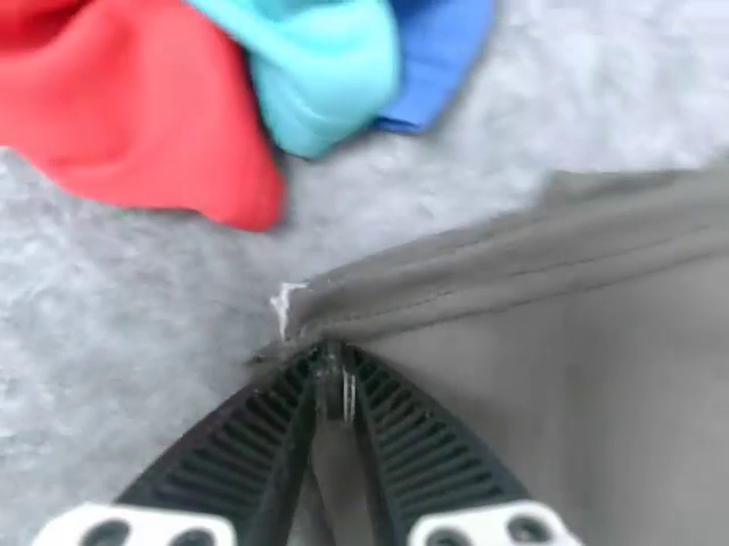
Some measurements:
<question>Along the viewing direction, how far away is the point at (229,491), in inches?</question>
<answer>3.3in</answer>
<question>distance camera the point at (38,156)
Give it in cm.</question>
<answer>11.9cm</answer>
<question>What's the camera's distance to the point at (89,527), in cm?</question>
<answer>7.0cm</answer>
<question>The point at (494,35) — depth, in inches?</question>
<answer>5.8in</answer>
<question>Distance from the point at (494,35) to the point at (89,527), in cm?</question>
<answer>14.8cm</answer>
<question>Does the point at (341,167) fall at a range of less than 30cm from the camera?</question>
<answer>yes</answer>
